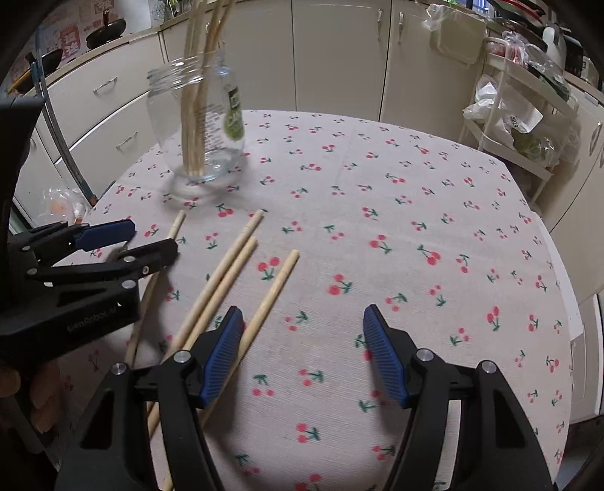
1. In this picture, how far from the camera is point (419, 391), in m? Return JSON.
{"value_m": 0.060}
2. Camera-to-point (235, 204) range, in m? Return JSON.
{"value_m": 0.173}
3. Where along the depth axis is point (430, 254), counting from the camera, in m? Return JSON.
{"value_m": 0.140}
4. From the camera, how far is point (435, 135), in m? Return JSON.
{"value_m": 0.726}
5. Work out how far point (418, 99) is from the camera's viewpoint. (in m) Return JSON.
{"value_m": 0.643}
6. What's the distance to point (348, 159) from the camera position, in m? Return JSON.
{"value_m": 0.204}
7. Point (493, 198) — depth, in m? Return JSON.
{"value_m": 0.172}
